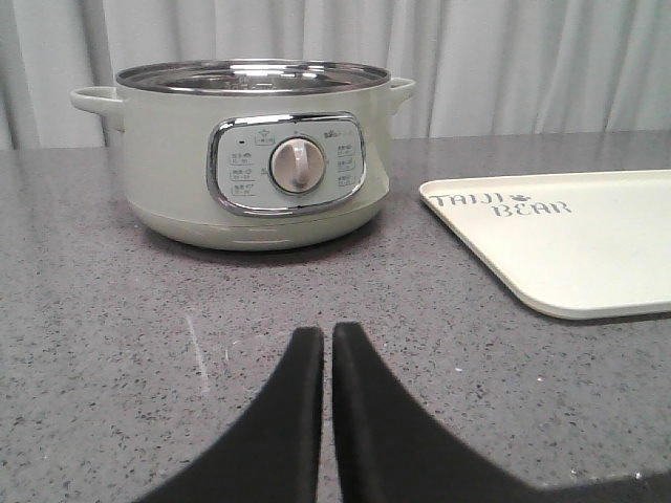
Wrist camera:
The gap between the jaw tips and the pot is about 10 inches.
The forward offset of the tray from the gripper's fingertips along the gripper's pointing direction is 12 inches.
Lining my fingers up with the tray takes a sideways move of 9 inches to the right.
